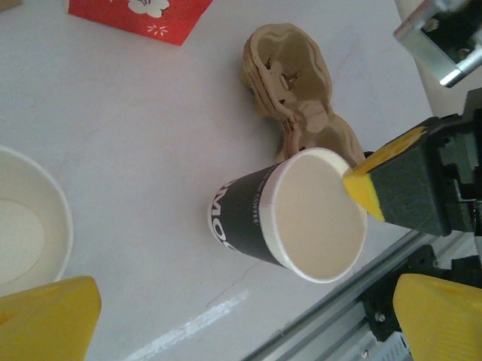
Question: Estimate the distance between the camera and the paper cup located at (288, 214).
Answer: The paper cup located at (288, 214) is at a depth of 0.196 m.

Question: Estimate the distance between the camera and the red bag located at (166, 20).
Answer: The red bag located at (166, 20) is at a depth of 0.272 m.

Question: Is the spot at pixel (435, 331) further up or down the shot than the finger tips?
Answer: The spot at pixel (435, 331) is further down in the shot.

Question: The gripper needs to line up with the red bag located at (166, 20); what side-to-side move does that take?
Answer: Measured sideways from the fingers, the position of the red bag located at (166, 20) is 0.072 m to the left.

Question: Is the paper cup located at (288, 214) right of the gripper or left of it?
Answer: In the photo, the paper cup located at (288, 214) is found to the right of the gripper.

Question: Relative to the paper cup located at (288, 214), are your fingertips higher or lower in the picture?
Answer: In the picture, the fingertips appear lower than the paper cup located at (288, 214).

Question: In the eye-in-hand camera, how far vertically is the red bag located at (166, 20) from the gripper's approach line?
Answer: The up/down offset of the red bag located at (166, 20) from the tool axis, in the end effector's frame, is 0.087 m up.

